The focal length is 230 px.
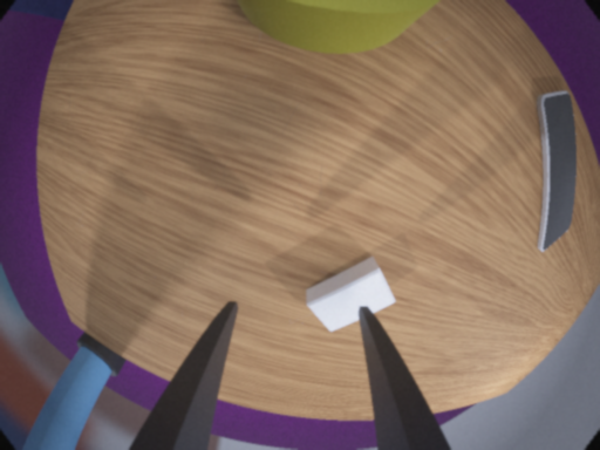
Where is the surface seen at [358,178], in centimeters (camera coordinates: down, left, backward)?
(-2.6, -3.2, -12.1)

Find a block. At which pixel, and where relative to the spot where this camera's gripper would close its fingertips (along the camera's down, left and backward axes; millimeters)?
(349, 294), offset (-1, -32, -20)

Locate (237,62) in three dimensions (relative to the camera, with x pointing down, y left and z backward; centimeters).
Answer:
(-8.7, 3.4, -9.6)

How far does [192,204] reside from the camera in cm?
12.8

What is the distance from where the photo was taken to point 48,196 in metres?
0.123

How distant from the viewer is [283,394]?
0.223 metres

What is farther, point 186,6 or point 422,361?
point 422,361

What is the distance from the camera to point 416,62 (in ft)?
0.303

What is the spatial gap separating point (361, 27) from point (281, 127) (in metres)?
0.065

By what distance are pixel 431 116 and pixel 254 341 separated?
0.215 m

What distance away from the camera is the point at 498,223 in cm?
13.0

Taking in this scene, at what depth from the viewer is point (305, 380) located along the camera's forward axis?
206 millimetres

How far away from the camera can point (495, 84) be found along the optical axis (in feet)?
0.296

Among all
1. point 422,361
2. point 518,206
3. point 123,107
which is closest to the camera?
point 123,107

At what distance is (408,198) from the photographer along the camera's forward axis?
0.411 ft

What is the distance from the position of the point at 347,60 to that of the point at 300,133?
0.049 m

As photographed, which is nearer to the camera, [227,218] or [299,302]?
[227,218]

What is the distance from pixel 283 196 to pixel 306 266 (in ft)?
0.160

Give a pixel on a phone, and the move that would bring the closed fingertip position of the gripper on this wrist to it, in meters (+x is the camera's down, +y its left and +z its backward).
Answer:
[547, 186], offset (-0.077, -0.219, 0.004)
